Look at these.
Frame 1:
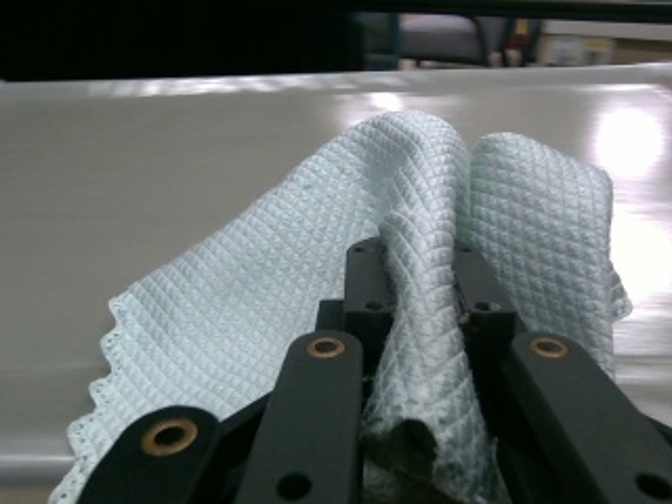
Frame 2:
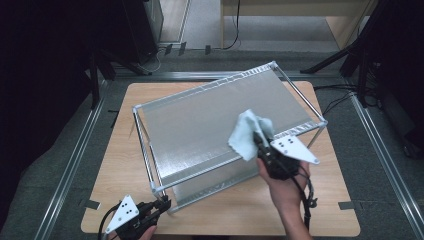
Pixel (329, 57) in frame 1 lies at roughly 1.46 meters from the camera.
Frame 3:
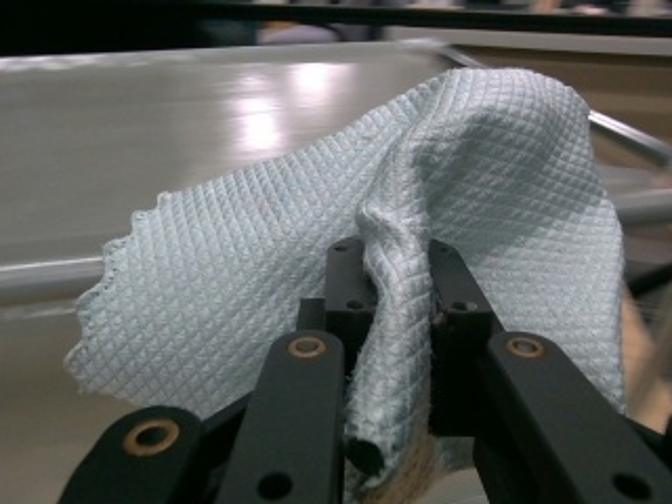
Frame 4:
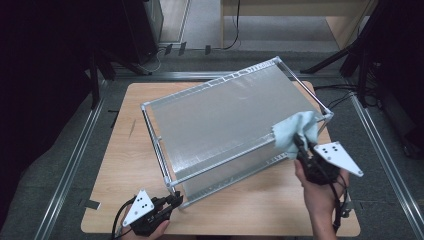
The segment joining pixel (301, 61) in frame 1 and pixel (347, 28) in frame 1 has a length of 0.18 meters.
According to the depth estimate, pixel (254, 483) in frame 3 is 0.05 meters from the camera.
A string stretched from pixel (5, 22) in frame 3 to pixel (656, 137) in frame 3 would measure 1.86 meters.
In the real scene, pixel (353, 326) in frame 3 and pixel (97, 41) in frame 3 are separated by 1.53 meters, point to point.
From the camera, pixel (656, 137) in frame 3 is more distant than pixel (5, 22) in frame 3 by 0.21 meters.
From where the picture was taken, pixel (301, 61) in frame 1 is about 1.45 meters away.
